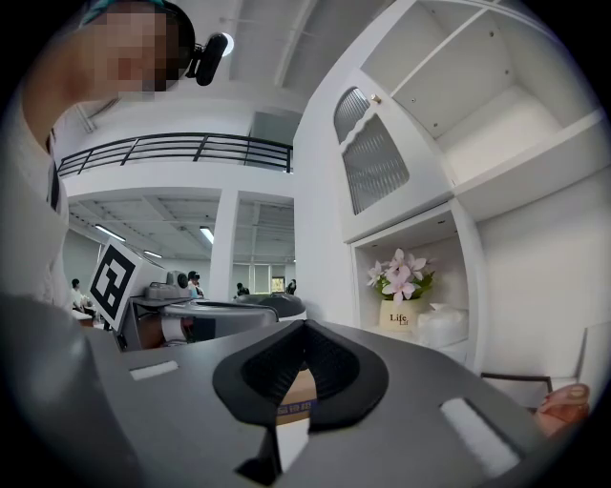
What distance separates the pot at (400, 312) from the spot at (189, 264)?

It comes to 5.74 metres.

Estimate the depth separation of the spot at (249, 208) relative to the spot at (355, 163).

Close to 1.89 metres.

Who is nearer to the camera, the spot at (189, 264) or the pot at (400, 312)?

It's the pot at (400, 312).

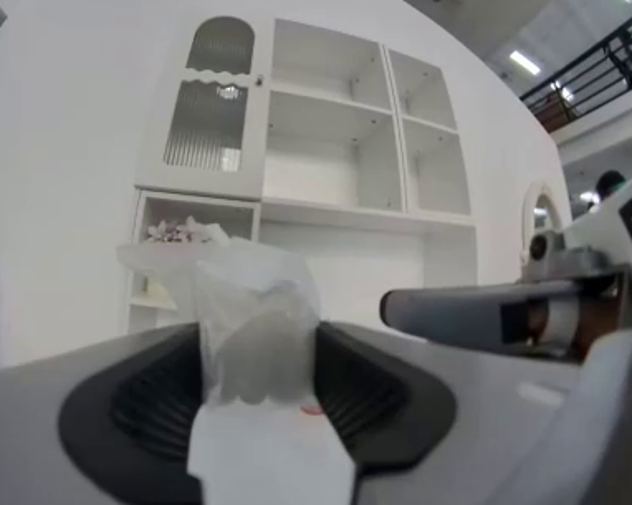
What distance separates the pack at (252, 322) from the spot at (167, 136)?

It comes to 0.57 metres.

Estimate the depth separation of the spot at (389, 163) relative to the pack at (252, 322).

Close to 0.65 metres.

Who is nearer to the camera, the spot at (401, 33) or the spot at (444, 90)?

It's the spot at (444, 90).

